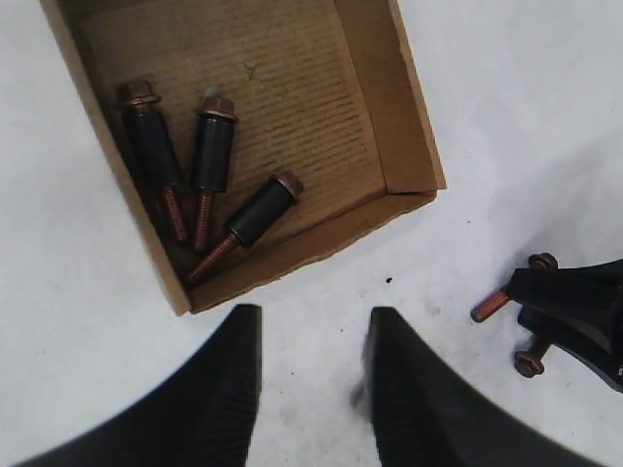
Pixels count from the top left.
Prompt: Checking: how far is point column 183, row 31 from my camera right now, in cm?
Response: 23.8 centimeters.

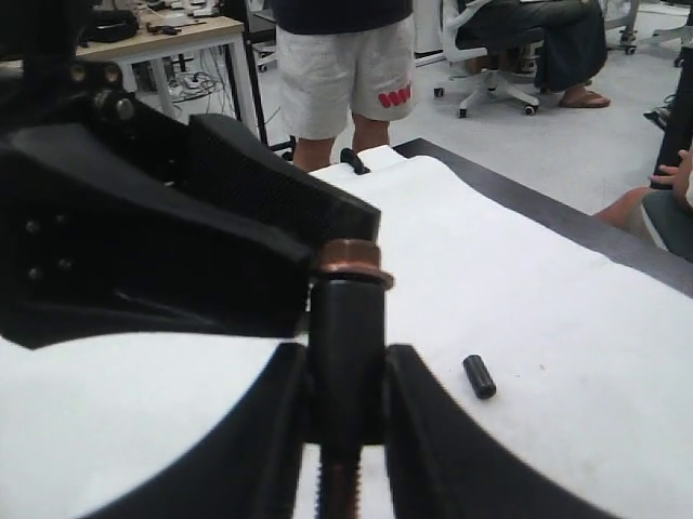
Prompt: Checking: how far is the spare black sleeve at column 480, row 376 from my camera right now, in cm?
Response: 43.6 centimeters.

